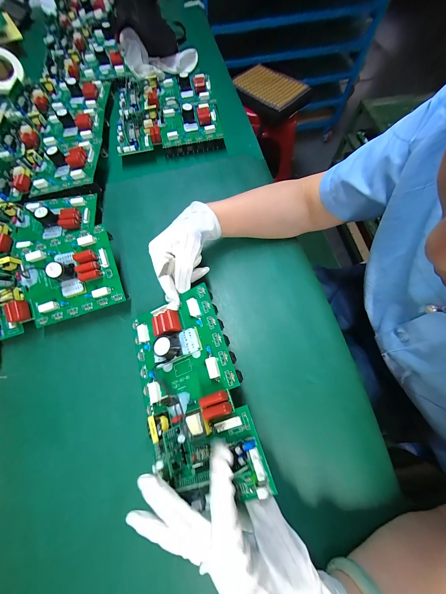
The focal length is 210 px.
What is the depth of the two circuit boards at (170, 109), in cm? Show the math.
Opposite edges: (116, 130), (222, 130)
Actual span: about 24.9 cm
Apparent span = 222 - 116 = 106 px
Depth = focal length * actual span / apparent span = 210 * 24.9 / 106 = 49.3 cm
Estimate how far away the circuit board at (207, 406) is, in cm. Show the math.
Opposite edges: (183, 295), (248, 501)
Actual span: about 25.2 cm
Apparent span = sqrt((248 - 183)^2 + (501 - 295)^2) = 216 px
Depth = focal length * actual span / apparent span = 210 * 25.2 / 216 = 24.5 cm
